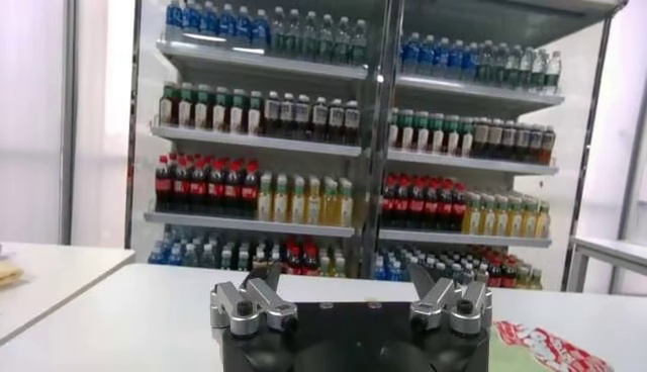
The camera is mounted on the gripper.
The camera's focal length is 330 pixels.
> For this photo, is the spot at pixel x=198, y=350 or the spot at pixel x=432, y=199 closer to the camera? Reply in plain English.
The spot at pixel x=198, y=350.
> Report the point-to-point distance between the spot at pixel x=32, y=24 and the spot at pixel x=578, y=253. Reply in plain English.
Best guess: 3.01m.
> Range to the spot at pixel x=152, y=100? Reply in plain English.
About 1.38m.
> Which is farther away in this picture, the spot at pixel x=569, y=110 or the spot at pixel x=32, y=24? Reply in plain English.
The spot at pixel x=32, y=24, it's more distant.
